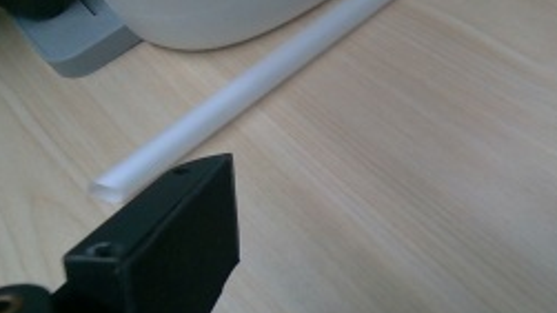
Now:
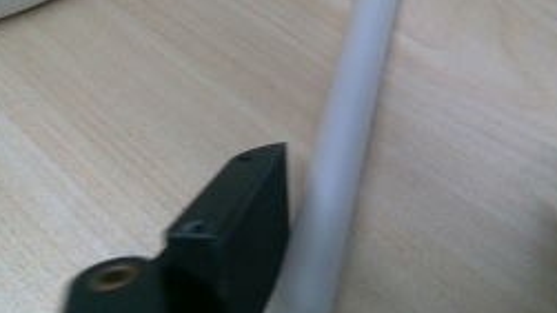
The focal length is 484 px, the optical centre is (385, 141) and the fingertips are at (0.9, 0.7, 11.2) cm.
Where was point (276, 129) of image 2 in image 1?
[429, 112]
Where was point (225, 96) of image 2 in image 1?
[393, 91]
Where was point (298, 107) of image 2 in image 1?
[443, 99]
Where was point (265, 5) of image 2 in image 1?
[418, 33]
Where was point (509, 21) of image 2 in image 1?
out of view
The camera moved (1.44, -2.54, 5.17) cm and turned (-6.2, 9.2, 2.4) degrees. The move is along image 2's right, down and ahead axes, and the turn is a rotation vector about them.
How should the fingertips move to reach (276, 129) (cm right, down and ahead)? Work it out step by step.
Match in image 1: (429, 112)
Lens distortion: small
Without the rotation = (429, 112) rotated by (6.2, -9.2, -2.4) degrees = (349, 59)
Parallax in x = 349 - 276 = 73 px
Pixels from centre = 349 - 385 = -36 px
Depth = (focal length × move right - pixels from centre × move ahead) / parallax = (484 × 1.44 - (-36) × 5.17) / 73 = (696.96 - (-186.12)) / 73 = 883.08 / 73 = 12.1 cm
Right of the camera = (x - centre x) × depth / focal length = (276 - 385) × 12.1 / 484 = -2.7 cm
Down from the camera = (y - centre y) × depth / focal length = (129 - 141) × 12.1 / 484 = -0.3 cm
From the fingertips = (right, down, depth) - fingertips = (-2.7, -0.3, 12.1) - (0.9, 0.7, 11.2) = (-3.6, -1.0, 0.9) cm
Would closing now pinch that exact spot? maybe
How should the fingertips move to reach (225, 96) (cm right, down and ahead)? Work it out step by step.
Match in image 1: (393, 91)
Lens distortion: small
Without the rotation = (393, 91) rotated by (6.2, -9.2, -2.4) degrees = (311, 38)
Parallax in x = 311 - 225 = 86 px
Pixels from centre = 311 - 385 = -74 px
Depth = (focal length × move right - pixels from centre × move ahead) / parallax = (484 × 1.44 - (-74) × 5.17) / 86 = (696.96 - (-382.58)) / 86 = 1079.54 / 86 = 12.6 cm
Right of the camera = (x - centre x) × depth / focal length = (225 - 385) × 12.6 / 484 = -4.2 cm
Down from the camera = (y - centre y) × depth / focal length = (96 - 141) × 12.6 / 484 = -1.2 cm
From the fingertips = (right, down, depth) - fingertips = (-4.2, -1.2, 12.6) - (0.9, 0.7, 11.2) = (-5.1, -1.9, 1.4) cm
Would closing now pinch that exact spot? no
